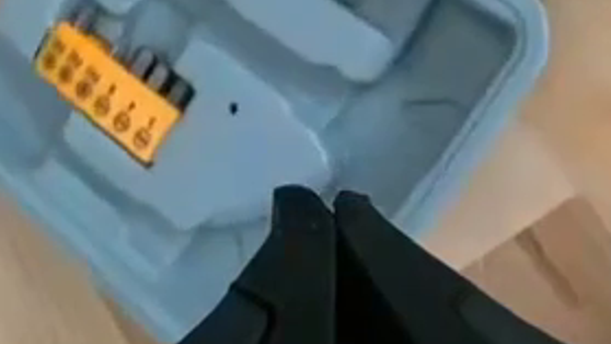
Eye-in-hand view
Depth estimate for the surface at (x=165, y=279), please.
It's 195 millimeters away.
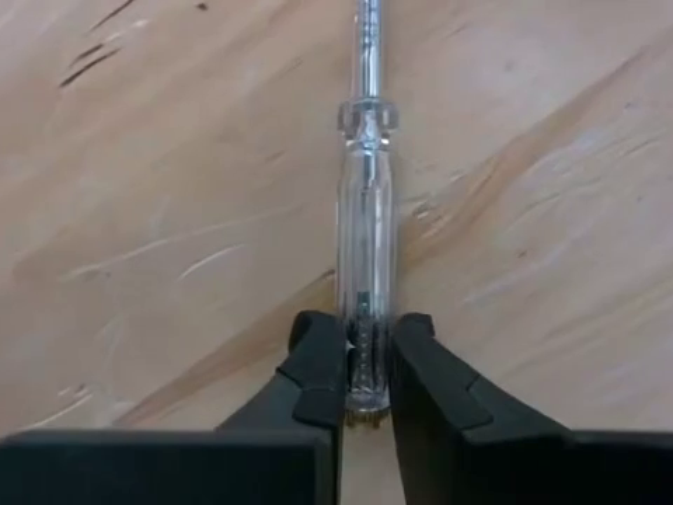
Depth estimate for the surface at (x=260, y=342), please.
It's 97 millimeters away.
